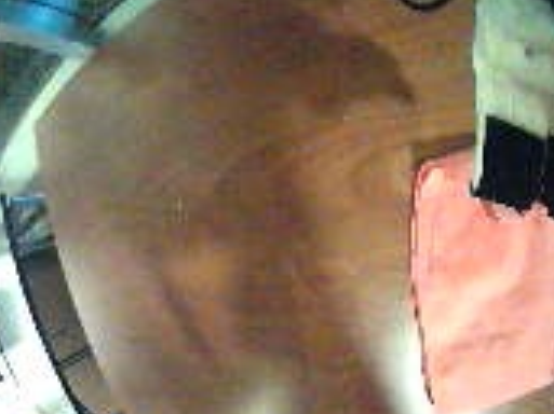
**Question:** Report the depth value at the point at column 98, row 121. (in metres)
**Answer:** 0.245

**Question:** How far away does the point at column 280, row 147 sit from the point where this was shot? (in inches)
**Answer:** 7.8

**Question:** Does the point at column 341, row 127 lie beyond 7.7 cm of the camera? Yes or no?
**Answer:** Yes.

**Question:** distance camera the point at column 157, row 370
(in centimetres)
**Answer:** 23.7

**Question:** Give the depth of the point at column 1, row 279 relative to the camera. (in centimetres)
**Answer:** 39.6

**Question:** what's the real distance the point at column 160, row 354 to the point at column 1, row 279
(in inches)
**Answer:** 26.8

